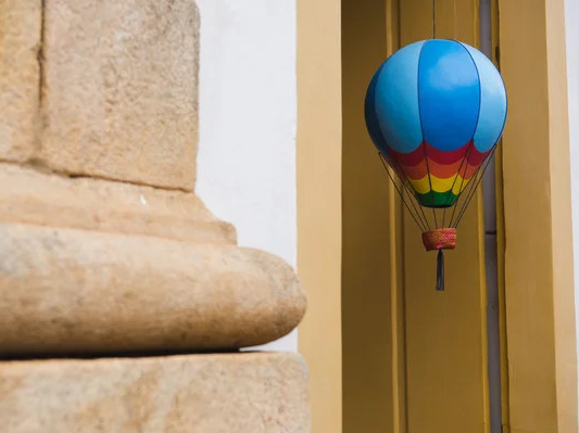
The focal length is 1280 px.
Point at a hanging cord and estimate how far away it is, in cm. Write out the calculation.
Position in the image: (470, 190)
Edge pixels: (451, 226), (495, 144)
Apparent size = √((495 - 451)² + (226 - 144)²) = 93 px
Physical size ≈ 18.0 cm
Depth = focal length × physical size / apparent size = 1280 × 18.0 / 93 = 247.7 cm
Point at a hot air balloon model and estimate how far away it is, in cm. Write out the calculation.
Position in the image: (436, 130)
Edge pixels: (436, 39), (438, 289)
Apparent size = √((438 - 436)² + (289 - 39)²) = 250 px
Physical size ≈ 41.3 cm
Depth = focal length × physical size / apparent size = 1280 × 41.3 / 250 = 211.5 cm
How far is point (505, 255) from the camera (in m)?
2.46
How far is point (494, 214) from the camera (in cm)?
250.2
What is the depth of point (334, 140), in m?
1.75
